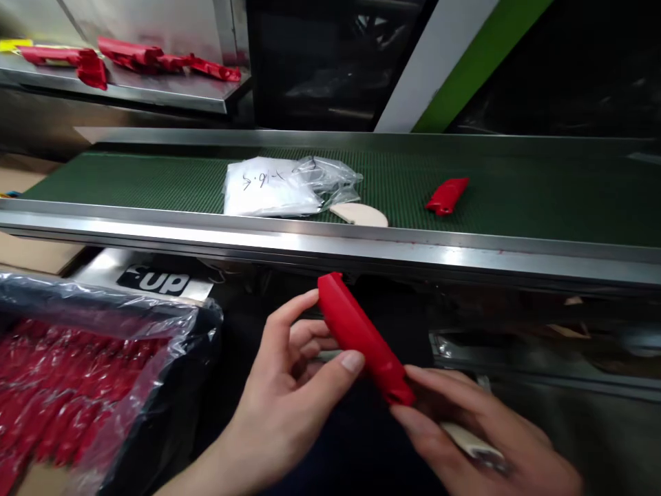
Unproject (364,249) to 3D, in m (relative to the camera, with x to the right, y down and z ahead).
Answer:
(0.046, 0.003, 0.324)

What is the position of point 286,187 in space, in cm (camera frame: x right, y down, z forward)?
(-7.3, -13.0, 35.0)

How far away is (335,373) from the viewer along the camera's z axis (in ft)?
0.448

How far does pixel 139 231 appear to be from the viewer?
30.7cm

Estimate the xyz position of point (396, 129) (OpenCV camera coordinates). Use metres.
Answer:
(0.143, -0.354, 0.526)

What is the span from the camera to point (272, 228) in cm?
31.9

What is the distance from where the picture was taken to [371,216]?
34.7 centimetres

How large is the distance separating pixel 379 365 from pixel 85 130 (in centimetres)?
82.5

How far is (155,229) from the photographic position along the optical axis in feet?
1.020

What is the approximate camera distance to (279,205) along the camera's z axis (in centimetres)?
33.7

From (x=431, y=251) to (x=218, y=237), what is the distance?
0.304 m

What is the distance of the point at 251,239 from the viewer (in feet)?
1.005

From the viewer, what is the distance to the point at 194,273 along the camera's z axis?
513mm

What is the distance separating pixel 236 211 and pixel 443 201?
1.054 ft

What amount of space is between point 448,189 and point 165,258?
666 mm

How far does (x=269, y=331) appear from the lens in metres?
0.152

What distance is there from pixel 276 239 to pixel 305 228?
48 mm

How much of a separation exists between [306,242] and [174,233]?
212mm
